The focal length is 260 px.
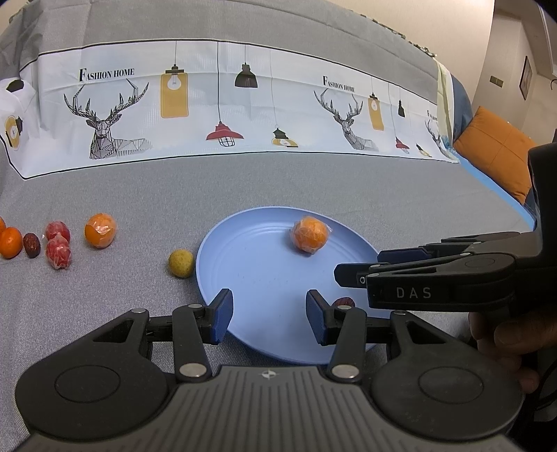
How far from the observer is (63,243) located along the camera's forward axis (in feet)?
0.658

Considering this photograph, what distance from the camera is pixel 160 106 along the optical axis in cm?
46.1

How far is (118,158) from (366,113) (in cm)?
70.5

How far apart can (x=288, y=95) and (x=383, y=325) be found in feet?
2.062

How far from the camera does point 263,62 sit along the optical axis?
1.767ft

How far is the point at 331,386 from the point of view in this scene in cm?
5.4

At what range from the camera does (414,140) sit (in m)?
0.849

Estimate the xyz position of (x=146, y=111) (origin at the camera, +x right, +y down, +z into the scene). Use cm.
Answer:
(-25.9, -25.1, 44.9)

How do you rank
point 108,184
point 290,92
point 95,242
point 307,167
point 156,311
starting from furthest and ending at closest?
point 290,92 > point 307,167 > point 108,184 > point 95,242 > point 156,311

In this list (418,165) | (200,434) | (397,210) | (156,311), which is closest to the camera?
(200,434)

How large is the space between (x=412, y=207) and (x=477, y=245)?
34.4 cm

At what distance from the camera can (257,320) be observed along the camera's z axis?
0.217 m

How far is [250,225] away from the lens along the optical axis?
0.299 meters

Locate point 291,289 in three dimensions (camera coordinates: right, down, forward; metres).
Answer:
(0.020, 0.056, 0.252)

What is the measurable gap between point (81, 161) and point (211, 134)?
269 mm

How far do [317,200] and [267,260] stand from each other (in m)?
0.170

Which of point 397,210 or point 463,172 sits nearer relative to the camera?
point 397,210

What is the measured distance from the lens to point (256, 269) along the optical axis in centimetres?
26.4

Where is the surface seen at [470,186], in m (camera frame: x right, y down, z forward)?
(0.728, -0.171, 0.729)

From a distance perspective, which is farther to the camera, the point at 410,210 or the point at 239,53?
the point at 239,53

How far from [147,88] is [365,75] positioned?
25.83 inches

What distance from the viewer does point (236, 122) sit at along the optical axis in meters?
0.536

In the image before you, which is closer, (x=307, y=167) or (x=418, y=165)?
(x=307, y=167)
